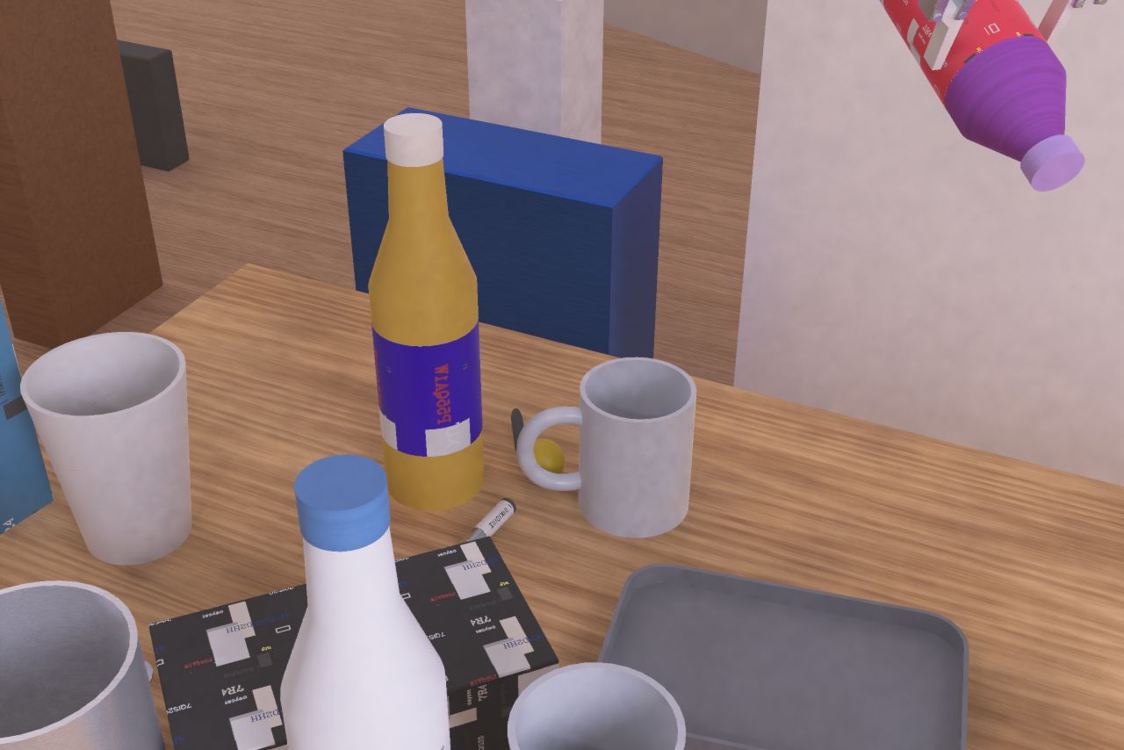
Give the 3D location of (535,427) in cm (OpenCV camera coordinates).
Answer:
(-1.5, 2.9, 74.5)

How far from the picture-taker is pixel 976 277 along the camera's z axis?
197.9cm

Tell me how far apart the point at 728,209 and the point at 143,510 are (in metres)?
2.650

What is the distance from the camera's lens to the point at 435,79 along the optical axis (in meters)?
3.976

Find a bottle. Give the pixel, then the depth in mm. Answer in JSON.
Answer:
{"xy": [357, 625], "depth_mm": 448}

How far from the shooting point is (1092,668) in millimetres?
679

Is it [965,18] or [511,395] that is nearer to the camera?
[965,18]

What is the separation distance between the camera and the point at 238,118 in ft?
12.214

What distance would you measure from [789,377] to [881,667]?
1561 mm

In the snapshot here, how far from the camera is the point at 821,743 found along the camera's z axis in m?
0.634

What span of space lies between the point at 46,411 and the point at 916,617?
46.3 centimetres

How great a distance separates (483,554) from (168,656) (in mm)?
156

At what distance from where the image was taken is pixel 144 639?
695 millimetres

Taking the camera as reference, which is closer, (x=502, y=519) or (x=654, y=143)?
(x=502, y=519)

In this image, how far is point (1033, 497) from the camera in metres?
0.796

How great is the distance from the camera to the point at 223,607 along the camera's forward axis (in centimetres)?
62.6

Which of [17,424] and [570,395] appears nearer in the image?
[17,424]

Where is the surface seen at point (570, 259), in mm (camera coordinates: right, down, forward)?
(13, -175, 2004)
